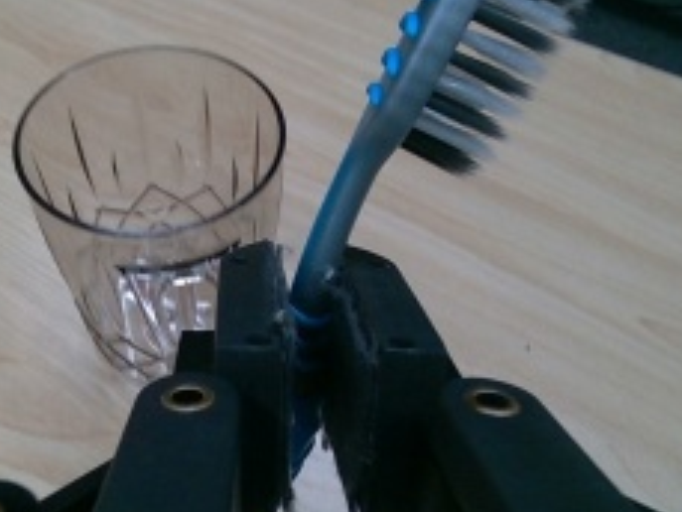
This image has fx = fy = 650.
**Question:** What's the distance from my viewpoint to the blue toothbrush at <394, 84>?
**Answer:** 8.6 cm.

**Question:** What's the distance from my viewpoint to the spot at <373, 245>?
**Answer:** 29.2 cm.

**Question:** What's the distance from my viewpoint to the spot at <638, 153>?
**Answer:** 34.8 cm.

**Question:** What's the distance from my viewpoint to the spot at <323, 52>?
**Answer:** 37.4 cm.

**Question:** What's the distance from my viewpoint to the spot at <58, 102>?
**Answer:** 18.4 cm.

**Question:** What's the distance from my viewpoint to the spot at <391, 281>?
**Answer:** 9.4 cm.

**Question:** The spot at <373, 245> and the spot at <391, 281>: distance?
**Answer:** 19.9 cm.

